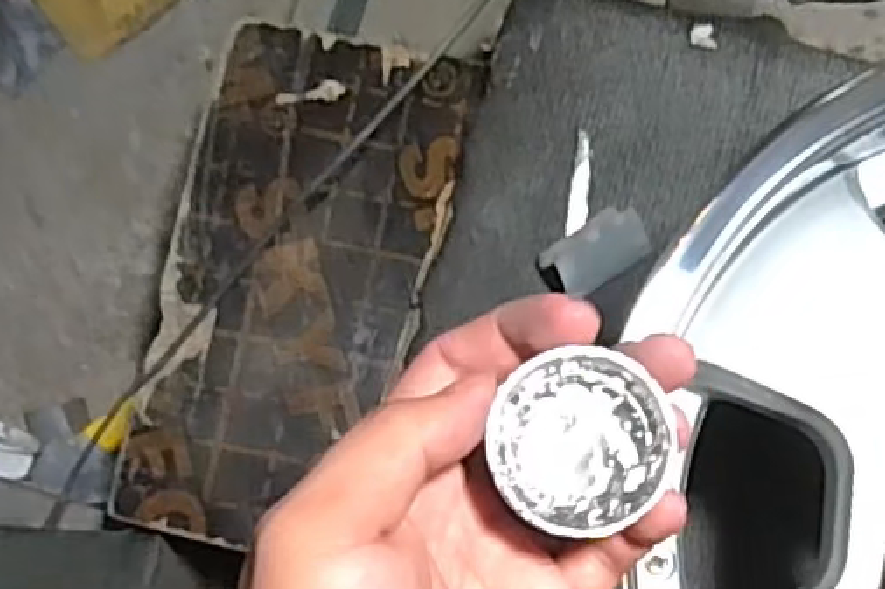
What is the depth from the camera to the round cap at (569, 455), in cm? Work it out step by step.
Edges: (481, 444), (679, 443)
Physical size across the view ≈ 4.9 cm
Apparent size = √((679 − 481)² + (444 − 443)²) = 198 px
Focal length ≈ 1020 px
Distance from the camera = focal length × physical size ÷ apparent size = 1020 × 4.9 ÷ 198 = 25.2 cm
